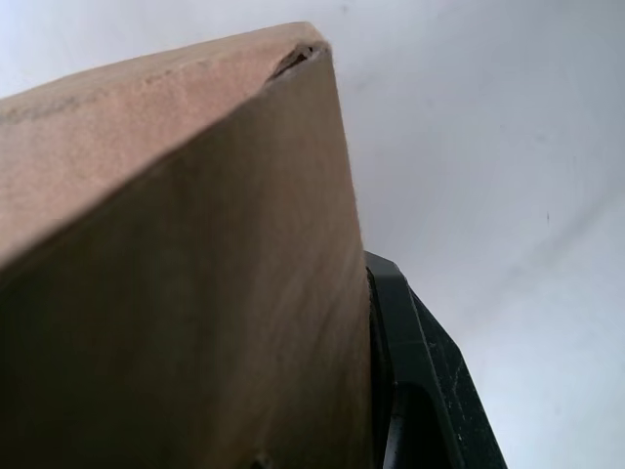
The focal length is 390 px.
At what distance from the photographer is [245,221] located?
5.6 centimetres

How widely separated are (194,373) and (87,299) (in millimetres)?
16

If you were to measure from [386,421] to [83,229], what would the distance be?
2.08 inches

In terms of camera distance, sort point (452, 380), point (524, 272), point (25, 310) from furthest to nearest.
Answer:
point (524, 272), point (452, 380), point (25, 310)

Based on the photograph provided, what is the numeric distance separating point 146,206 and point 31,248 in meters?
0.014

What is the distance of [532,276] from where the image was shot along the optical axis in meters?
0.155

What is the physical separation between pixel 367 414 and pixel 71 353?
0.151ft

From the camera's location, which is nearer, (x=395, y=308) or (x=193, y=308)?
(x=193, y=308)

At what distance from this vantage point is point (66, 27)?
132 millimetres

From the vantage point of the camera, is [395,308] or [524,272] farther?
[524,272]

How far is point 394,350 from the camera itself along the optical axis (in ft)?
0.209

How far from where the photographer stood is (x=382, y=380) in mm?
63

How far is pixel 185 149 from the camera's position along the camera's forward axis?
51 mm

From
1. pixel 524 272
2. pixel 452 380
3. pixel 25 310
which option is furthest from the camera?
pixel 524 272

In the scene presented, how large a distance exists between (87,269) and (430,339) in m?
0.053

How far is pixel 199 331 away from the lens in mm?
50

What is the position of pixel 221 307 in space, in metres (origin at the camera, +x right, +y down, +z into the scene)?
(-0.013, 0.010, 0.052)

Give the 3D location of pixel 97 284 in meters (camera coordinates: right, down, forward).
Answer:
(-0.025, 0.006, 0.044)

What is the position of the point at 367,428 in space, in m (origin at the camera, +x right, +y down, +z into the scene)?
(0.009, 0.033, 0.065)

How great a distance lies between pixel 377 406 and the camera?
0.065 meters

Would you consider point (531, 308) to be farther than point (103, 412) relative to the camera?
Yes

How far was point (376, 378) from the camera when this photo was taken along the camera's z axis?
0.065 metres

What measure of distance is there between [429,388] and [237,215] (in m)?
0.039
